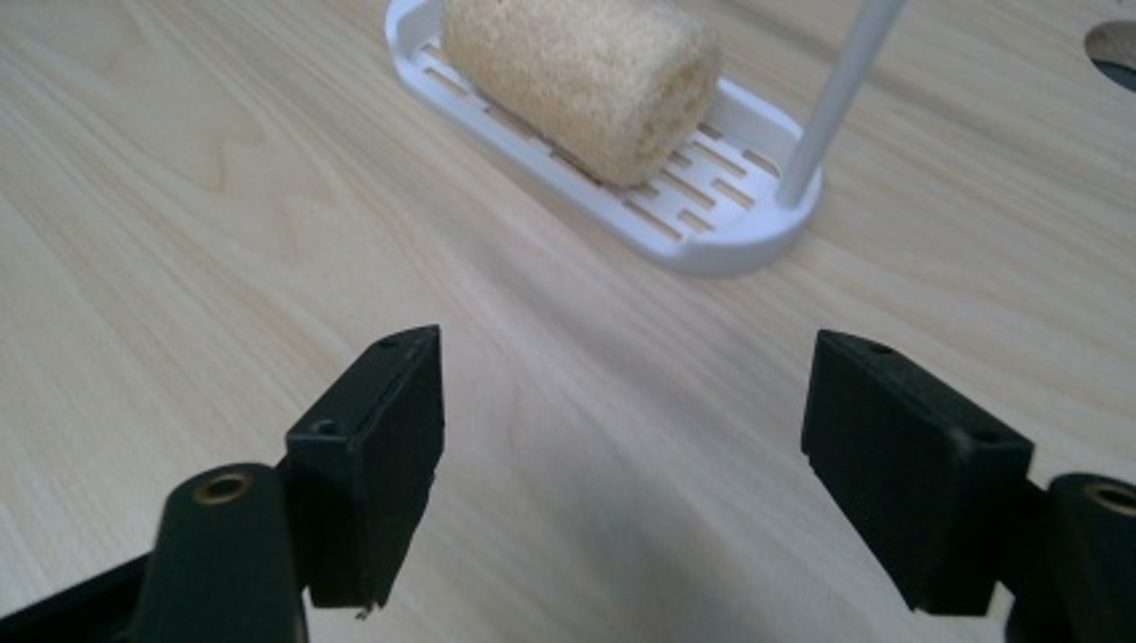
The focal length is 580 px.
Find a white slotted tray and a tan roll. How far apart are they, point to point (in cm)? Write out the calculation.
White slotted tray: at (724, 207), depth ≈ 18.4 cm
Tan roll: at (601, 68), depth ≈ 15.4 cm
Gap in the image plane ≈ 5.1 cm
Depth gap = 18.4 - 15.4 = 3.0 cm
Straight-line distance = √(gap in the image plane² + depth gap²) = √(5.1² + 3.0²) = 5.9 cm
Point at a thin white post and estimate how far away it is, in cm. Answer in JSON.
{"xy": [834, 92], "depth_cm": 13.3}
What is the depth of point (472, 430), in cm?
15.0
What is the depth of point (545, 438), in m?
0.15
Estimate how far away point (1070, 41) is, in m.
0.23
